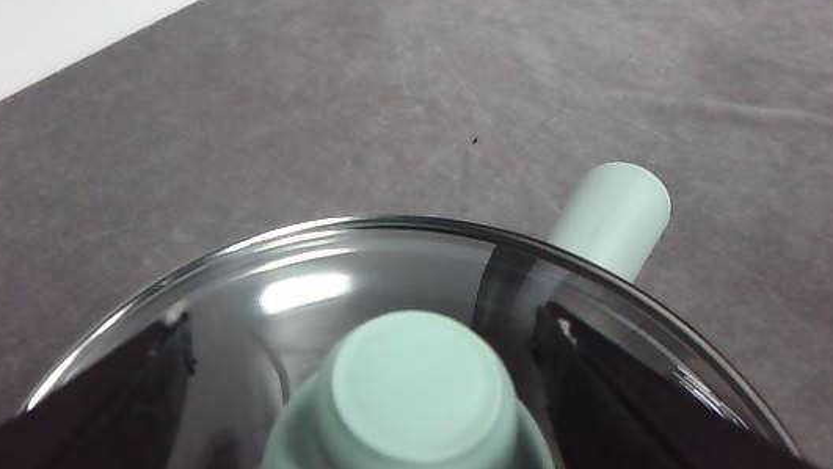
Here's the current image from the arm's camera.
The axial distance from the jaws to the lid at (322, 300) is 60 millimetres.
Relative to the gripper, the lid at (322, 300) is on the left.
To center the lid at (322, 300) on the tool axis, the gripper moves 12 millimetres left and 32 millimetres down.
